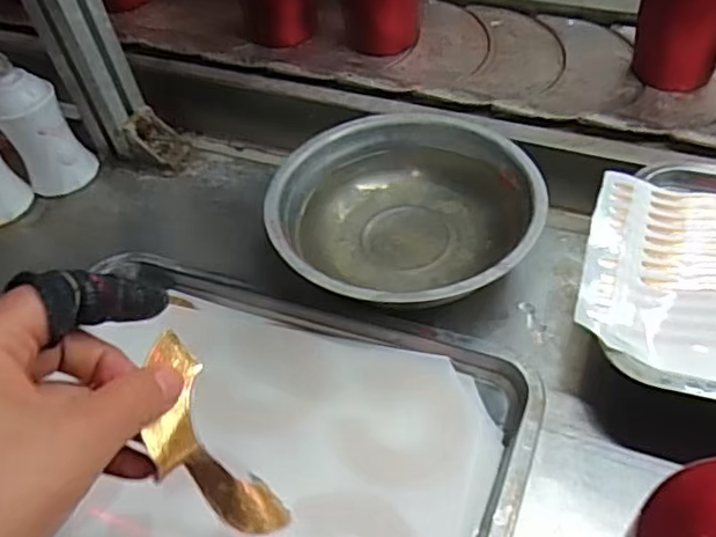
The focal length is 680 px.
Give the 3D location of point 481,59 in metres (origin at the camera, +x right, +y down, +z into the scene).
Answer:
(0.124, -0.209, 0.671)

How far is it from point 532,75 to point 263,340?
373 millimetres

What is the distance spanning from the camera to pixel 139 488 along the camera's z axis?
1.372 ft

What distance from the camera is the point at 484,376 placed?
440 millimetres

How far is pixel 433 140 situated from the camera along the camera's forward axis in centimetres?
56.2

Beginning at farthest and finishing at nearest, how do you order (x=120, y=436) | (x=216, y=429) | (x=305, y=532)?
(x=216, y=429) > (x=305, y=532) > (x=120, y=436)

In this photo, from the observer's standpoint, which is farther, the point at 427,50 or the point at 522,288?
the point at 427,50

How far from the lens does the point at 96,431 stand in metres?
0.235

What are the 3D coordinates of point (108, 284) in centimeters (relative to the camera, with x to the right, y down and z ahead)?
(-9.9, 0.6, 27.7)

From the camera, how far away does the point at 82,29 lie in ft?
1.830

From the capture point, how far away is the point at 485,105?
60.3 cm

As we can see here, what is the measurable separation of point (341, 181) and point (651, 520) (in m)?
0.396

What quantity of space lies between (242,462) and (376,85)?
376 mm

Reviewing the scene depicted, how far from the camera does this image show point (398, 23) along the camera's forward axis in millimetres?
683

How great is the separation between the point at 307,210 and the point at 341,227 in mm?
31

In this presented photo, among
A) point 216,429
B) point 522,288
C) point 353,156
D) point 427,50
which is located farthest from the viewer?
point 427,50

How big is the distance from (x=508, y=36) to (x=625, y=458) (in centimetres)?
46.1

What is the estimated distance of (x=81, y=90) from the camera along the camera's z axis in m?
0.596

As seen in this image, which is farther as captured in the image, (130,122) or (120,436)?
(130,122)

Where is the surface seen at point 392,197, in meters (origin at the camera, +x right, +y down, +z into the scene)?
(0.029, -0.059, 0.561)

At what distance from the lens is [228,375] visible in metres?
0.459

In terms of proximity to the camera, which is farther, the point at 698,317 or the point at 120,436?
the point at 698,317

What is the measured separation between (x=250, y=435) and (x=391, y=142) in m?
0.267
